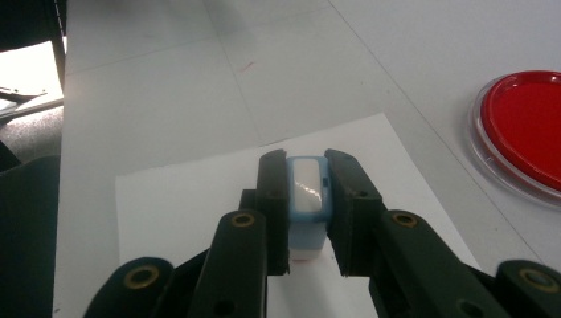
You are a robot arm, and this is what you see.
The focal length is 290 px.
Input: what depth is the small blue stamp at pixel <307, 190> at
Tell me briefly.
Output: I'd estimate 88 mm.
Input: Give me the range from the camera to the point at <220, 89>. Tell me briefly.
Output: Depth: 180 mm.
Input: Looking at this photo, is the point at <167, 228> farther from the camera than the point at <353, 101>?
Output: No.
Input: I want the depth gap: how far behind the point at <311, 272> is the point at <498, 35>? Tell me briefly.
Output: That's about 74 mm.
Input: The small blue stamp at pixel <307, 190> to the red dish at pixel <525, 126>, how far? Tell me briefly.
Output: Close to 129 mm.
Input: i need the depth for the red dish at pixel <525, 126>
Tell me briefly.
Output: Its depth is about 142 mm.
